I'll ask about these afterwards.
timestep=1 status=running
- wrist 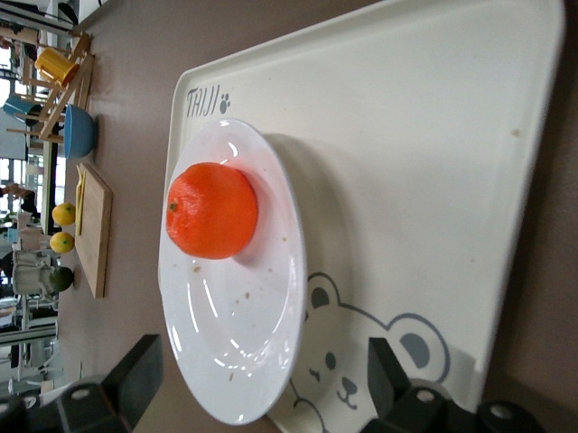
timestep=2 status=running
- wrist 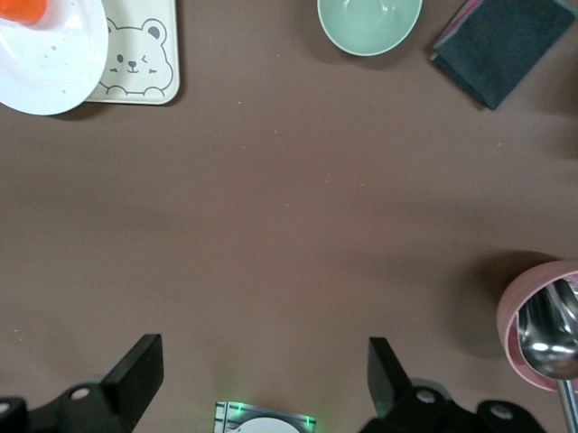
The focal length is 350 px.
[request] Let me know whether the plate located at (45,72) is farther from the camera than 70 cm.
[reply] No
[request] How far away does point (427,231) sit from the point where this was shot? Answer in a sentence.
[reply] It's 53.0 cm away.
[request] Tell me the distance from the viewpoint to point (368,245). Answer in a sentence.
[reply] Point (368,245) sits about 54.6 cm away.
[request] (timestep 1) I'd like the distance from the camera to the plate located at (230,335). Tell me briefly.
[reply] Somewhere near 30.5 cm.
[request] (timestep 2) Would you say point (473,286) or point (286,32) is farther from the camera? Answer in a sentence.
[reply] Point (473,286) is further.
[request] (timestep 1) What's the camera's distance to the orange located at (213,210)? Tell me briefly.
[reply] 24.4 cm, roughly.
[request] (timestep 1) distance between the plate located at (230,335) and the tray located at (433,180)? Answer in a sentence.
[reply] The distance is about 21.9 cm.
